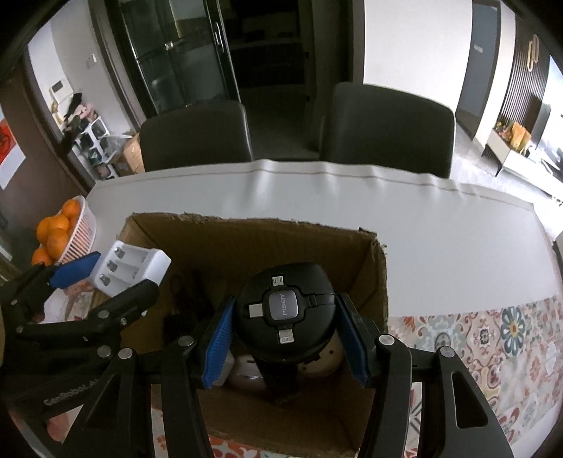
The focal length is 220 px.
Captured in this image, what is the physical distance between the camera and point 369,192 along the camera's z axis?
1.194ft

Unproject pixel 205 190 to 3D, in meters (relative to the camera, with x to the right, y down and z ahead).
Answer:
(-0.160, -0.105, 0.411)

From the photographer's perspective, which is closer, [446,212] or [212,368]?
[212,368]

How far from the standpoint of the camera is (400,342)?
0.069 meters

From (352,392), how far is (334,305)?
0.103 metres

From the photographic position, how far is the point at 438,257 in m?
0.282

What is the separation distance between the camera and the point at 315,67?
97.9 centimetres

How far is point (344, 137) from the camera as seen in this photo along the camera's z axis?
1.709ft

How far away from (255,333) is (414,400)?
0.827 feet

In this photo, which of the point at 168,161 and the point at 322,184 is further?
the point at 168,161

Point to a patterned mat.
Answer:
(492, 345)

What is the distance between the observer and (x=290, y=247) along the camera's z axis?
172mm

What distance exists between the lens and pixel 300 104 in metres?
2.076

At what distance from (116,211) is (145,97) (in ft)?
4.220

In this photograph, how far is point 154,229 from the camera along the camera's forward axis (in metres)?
0.195

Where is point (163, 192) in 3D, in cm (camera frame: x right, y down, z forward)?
(-27.7, -11.4, 43.0)

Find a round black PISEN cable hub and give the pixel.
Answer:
(285,313)

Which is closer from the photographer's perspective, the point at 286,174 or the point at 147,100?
the point at 286,174

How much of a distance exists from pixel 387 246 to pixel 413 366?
267mm
